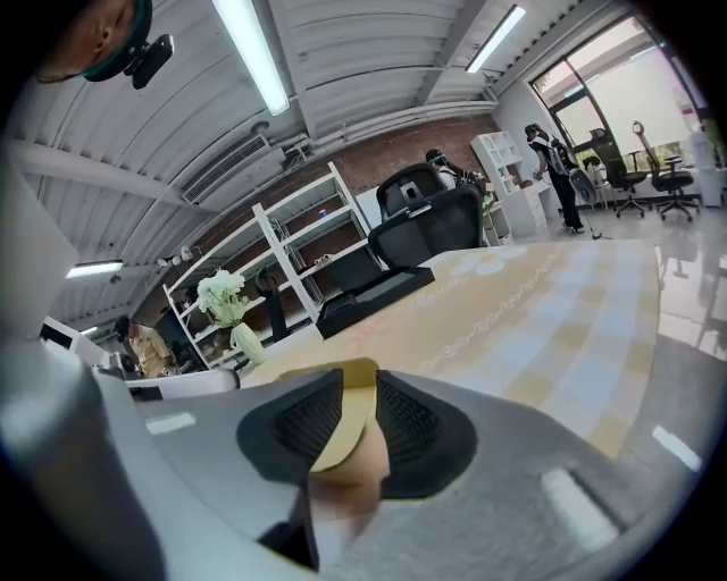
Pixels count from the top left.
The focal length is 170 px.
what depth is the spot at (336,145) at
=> 2.00m
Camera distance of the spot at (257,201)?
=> 2.25m
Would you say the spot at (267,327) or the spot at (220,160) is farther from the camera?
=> The spot at (267,327)
